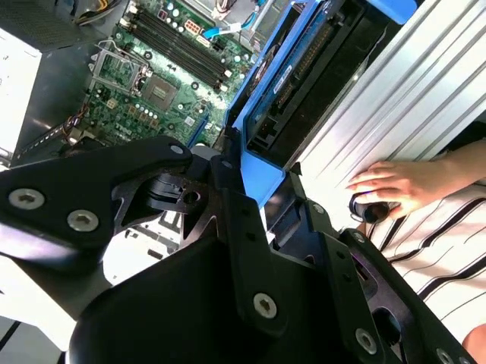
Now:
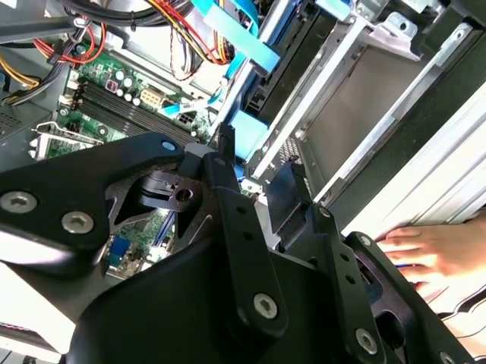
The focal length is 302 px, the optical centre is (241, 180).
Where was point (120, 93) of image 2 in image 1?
[168, 21]
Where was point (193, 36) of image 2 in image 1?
out of view
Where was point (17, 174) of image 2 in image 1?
on the gripper
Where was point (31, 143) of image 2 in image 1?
[92, 57]
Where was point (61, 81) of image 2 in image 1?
[120, 9]
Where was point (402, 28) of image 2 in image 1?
out of view
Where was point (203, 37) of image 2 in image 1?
out of view
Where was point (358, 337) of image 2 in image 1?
on the gripper
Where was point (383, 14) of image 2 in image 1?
out of view
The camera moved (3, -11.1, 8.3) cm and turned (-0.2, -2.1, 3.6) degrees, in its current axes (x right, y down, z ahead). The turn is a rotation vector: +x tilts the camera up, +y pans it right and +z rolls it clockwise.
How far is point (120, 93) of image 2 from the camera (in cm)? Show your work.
Same point in image 1: (168, 21)
Lens distortion: small
With the camera's turn undone = (168, 21) rotated by (0.2, 2.1, -3.6) degrees = (170, 26)
Parallax in y = 26 − 93 = -67 px
Pixels from centre = 26 − 180 = -154 px
Depth = (focal length × move down − pixels from centre × move ahead) ÷ parallax = (302 × (-11.1) − (-154) × 8.3) ÷ (-67) = (-3352.2 − (-1278.2)) ÷ (-67) = -2074 ÷ (-67) = 31.0 cm
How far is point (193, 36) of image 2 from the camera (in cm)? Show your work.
Same point in image 1: out of view, so can't triangulate
Depth ≈ 22.9 cm
